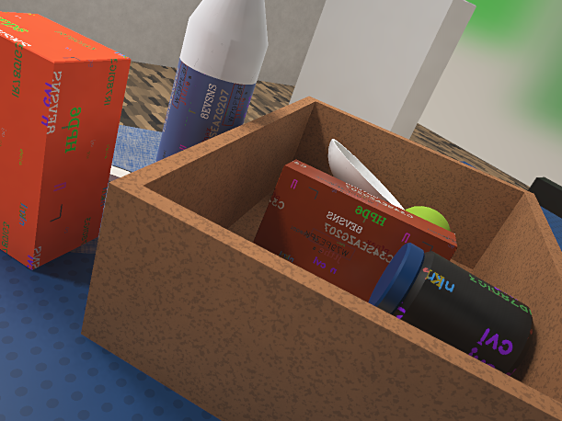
Question: How far does the camera sit from the box at 29,130 (inches)? Roughly is fine.
Answer: Roughly 12 inches.

Question: Give me the range from the camera to the jar at 455,307. [inches] Roughly is fine.
Answer: Roughly 13 inches.

Question: For this image, determine the depth of the spot at pixel 54,111. [inches] Roughly is fine.
Answer: Roughly 11 inches.

Question: how much deeper in the frame is the spot at pixel 92,198 than the spot at pixel 180,296
[inches] Roughly is fine.
Answer: Roughly 4 inches.

Question: Relative to the camera, is the spot at pixel 70,93 nearer than the spot at pixel 396,393?
Answer: No.

